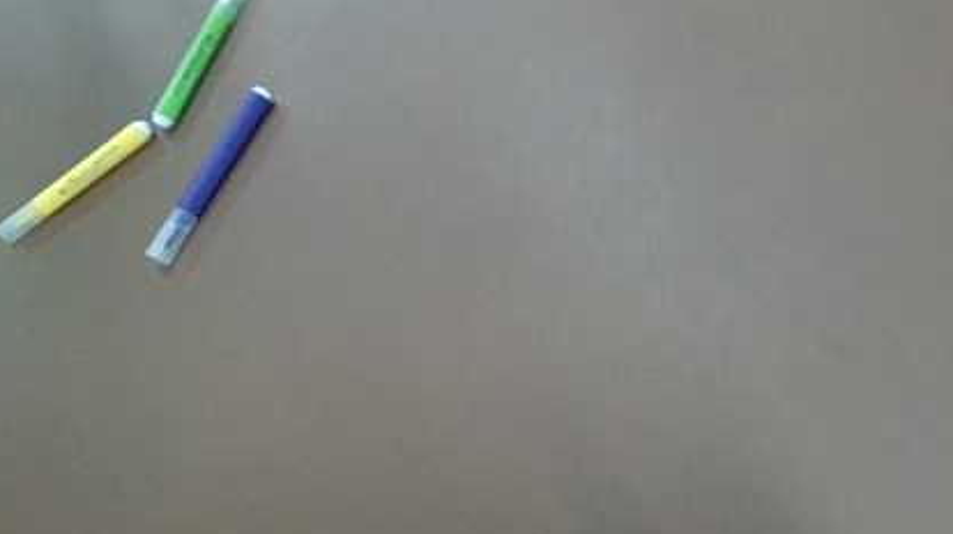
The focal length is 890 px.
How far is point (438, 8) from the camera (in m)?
0.58
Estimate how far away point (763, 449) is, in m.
0.36
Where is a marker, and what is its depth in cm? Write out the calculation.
Pixel: (254, 109)
Endpoints: (157, 259), (267, 89)
Size in the image = √((267 - 157)² + (259 - 89)²) = 202 px
Real size ≈ 13.1 cm
Depth = focal length × real size / size in the image = 890 × 13.1 / 202 = 57.7 cm
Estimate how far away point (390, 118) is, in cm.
54.8
